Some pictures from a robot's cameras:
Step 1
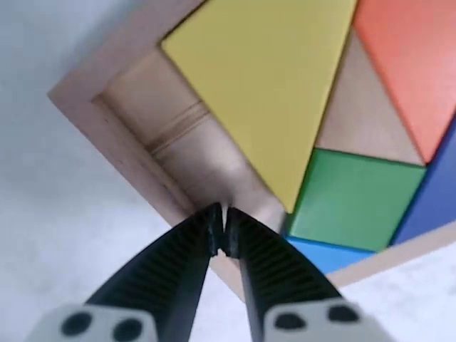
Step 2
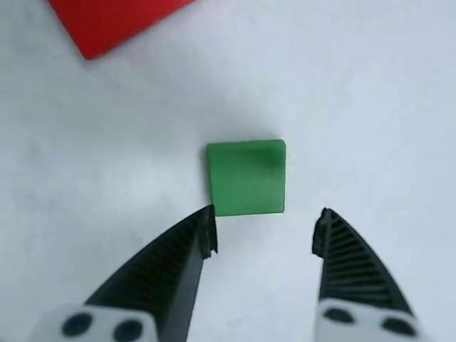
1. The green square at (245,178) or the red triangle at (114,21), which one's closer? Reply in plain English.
Of the green square at (245,178) and the red triangle at (114,21), the one nearer the lens is the red triangle.
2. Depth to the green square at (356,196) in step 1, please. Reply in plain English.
The depth of the green square at (356,196) in step 1 is 14.5 cm.
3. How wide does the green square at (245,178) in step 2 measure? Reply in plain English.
Width-wise, the green square at (245,178) in step 2 comes in at 3.6 cm.
